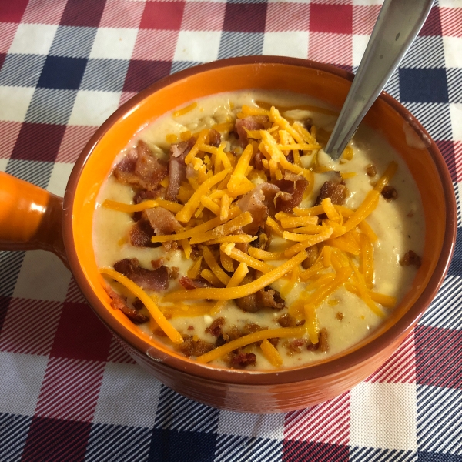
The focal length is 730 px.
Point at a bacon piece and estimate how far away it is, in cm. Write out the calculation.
Location: (178, 167)
Edges: (169, 199), (184, 141)
Span in pixels = sqrt((184 - 169)**2 + (199 - 141)**2) = 60 px
Actual span ~ 2.2 cm
Depth = focal length * actual span / span in pixels = 730 * 2.2 / 60 = 26.8 cm
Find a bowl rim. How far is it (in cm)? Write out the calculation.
Location: (290, 373)
Edges: (65, 219), (444, 274)
Span in pixels = sqrt((444 - 65)**2 + (274 - 219)**2) = 383 px
Actual span ~ 12.0 cm
Depth = focal length * actual span / span in pixels = 730 * 12.0 / 383 = 22.9 cm
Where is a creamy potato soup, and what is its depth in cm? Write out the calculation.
Location: (256, 231)
Edges: (94, 224), (422, 240)
Span in pixels = sqrt((422 - 94)**2 + (240 - 224)**2) = 328 px
Actual span ~ 11.5 cm
Depth = focal length * actual span / span in pixels = 730 * 11.5 / 328 = 25.6 cm
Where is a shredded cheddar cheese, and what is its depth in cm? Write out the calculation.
Location: (251, 340)
Edges: (197, 357), (304, 327)
Span in pixels = sqrt((304 - 197)**2 + (357 - 327)**2) = 111 px
Actual span ~ 3.6 cm
Depth = focal length * actual span / span in pixels = 730 * 3.6 / 111 = 23.7 cm
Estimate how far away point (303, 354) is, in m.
0.237
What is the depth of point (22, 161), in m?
0.330
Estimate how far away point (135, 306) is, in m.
0.251
